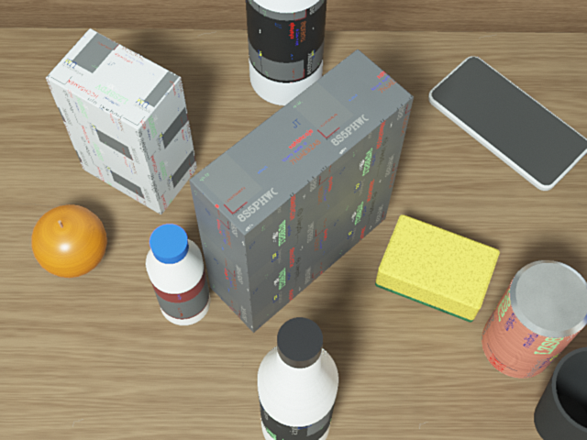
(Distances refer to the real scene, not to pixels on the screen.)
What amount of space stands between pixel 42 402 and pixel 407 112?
40.7cm

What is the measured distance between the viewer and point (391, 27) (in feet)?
6.398

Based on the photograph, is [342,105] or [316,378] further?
[342,105]

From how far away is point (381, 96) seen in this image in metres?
0.690

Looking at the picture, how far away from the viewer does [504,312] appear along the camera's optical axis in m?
0.739

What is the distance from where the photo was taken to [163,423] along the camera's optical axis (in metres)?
0.795

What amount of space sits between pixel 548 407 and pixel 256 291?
254 millimetres

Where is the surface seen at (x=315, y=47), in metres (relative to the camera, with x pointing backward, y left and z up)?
(-0.872, -0.022, 0.166)

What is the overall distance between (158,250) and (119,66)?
166 mm

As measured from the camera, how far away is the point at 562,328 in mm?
708

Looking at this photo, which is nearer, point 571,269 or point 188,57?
point 571,269

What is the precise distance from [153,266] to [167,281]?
1.7 centimetres

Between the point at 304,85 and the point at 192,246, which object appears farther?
the point at 304,85

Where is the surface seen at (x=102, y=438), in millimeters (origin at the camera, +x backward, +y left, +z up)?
(-789, 166, -190)

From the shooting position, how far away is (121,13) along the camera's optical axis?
77.15 inches

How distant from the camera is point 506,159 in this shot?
90.6 centimetres

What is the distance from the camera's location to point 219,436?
790 millimetres
